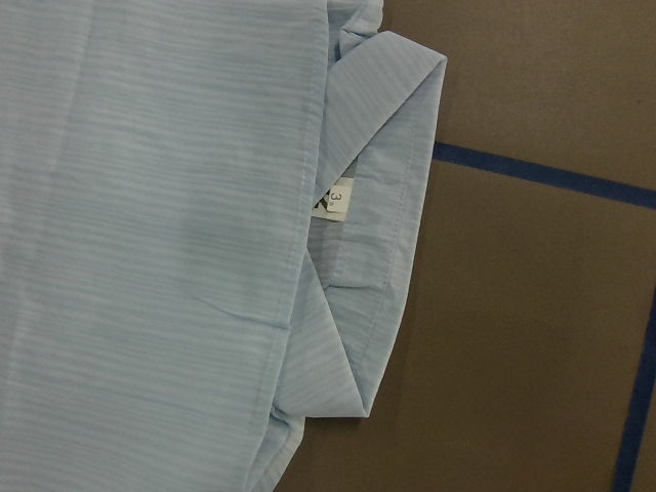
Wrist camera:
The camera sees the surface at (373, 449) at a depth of 25.2 cm.
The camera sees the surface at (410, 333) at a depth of 25.6 cm.
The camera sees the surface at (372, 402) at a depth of 24.9 cm.
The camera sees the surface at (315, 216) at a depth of 26.5 cm.
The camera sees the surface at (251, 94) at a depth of 27.3 cm.
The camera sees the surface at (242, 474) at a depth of 25.5 cm.
